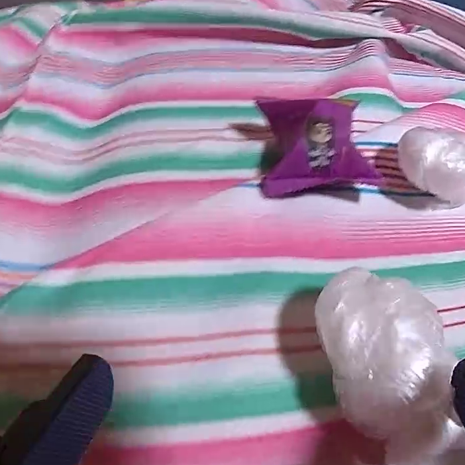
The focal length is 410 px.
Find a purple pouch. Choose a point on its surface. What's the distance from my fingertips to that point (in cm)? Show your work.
Where the fingertips would meet: at (279, 345), depth ≈ 13.1 cm
Purple pouch: at (310, 129), depth ≈ 18.0 cm
Ahead = object depth - fingertip depth = 18.0 - 13.1 = 4.9 cm
Right of the fingertips ≈ 1.4 cm
Down from the fingertips ≈ -8.4 cm
Total distance = √(ahead² + right² + down²) = √(4.9² + 1.4² + (-8.4)²) = 9.8 cm
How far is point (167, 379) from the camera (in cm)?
13.1
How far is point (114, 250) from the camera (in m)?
0.154
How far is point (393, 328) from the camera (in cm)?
12.3
